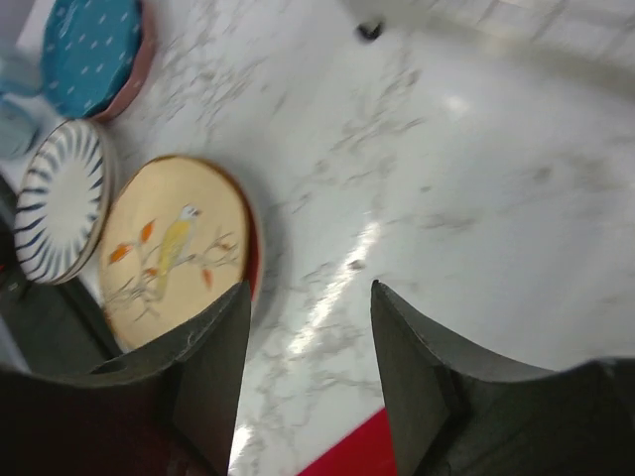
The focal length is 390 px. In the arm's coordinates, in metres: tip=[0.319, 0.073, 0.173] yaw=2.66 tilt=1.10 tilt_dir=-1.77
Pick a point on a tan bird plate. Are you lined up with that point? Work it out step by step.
Tan bird plate: pixel (175, 247)
Going straight down, the gripper lands at: (417, 297)
Error right in the image: about -0.234 m
Error up in the image: about 0.051 m
Image right, in the arm's axes = (cos(yaw), sin(yaw)) = (cos(2.66), sin(2.66)) = (-0.886, 0.463)
Image up, in the arm's axes = (-sin(yaw), cos(yaw)) = (-0.463, -0.886)
Move = error right * image right + error up * image up = -0.234 * (-0.886, 0.463) + 0.051 * (-0.463, -0.886) = (0.184, -0.154) m
New position = tip + move = (0.319, 0.073) + (0.184, -0.154) = (0.503, -0.081) m
Distance to move = sqrt(0.184^2 + (-0.154)^2) = 0.240 m
Lined up (within 0.02 m)? 0.240 >= 0.02, so no
